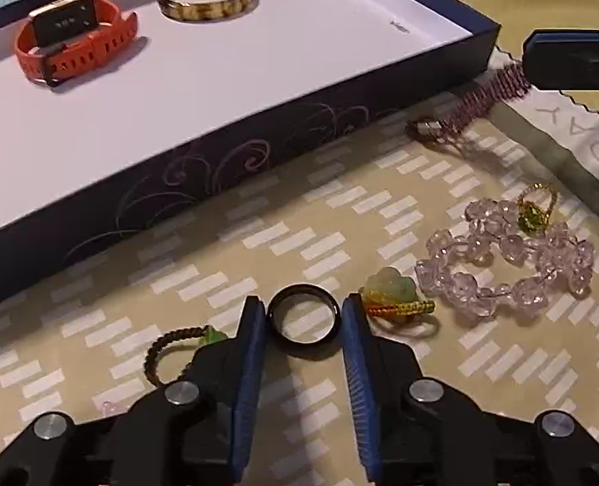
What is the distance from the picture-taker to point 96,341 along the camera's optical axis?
0.411ft

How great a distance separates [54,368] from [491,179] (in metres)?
0.180

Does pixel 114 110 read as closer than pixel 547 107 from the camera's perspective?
Yes

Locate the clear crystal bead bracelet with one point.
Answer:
(507, 262)

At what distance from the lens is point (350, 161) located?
17.5cm

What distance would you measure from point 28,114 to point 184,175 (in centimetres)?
11.2

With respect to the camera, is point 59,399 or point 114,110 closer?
point 59,399

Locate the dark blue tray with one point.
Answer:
(126, 195)

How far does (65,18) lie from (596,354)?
1.020 ft

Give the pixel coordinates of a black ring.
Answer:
(304,321)

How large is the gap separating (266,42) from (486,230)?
15.2 centimetres

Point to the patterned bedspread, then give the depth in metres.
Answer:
(169,309), 0.134 metres

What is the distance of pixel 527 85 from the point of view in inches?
5.93

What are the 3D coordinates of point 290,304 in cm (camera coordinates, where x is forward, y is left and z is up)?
(13.8, 0.3, -2.0)

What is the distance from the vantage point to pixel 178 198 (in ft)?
0.485

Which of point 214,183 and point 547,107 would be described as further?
point 547,107

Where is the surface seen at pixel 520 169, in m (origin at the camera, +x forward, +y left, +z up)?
(0.178, -0.100, 0.031)

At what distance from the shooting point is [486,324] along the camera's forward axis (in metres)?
0.136

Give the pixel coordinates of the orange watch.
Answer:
[76,42]

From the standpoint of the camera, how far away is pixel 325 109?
0.523ft

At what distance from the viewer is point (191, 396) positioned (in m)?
0.080

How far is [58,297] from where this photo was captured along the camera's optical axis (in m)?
0.132
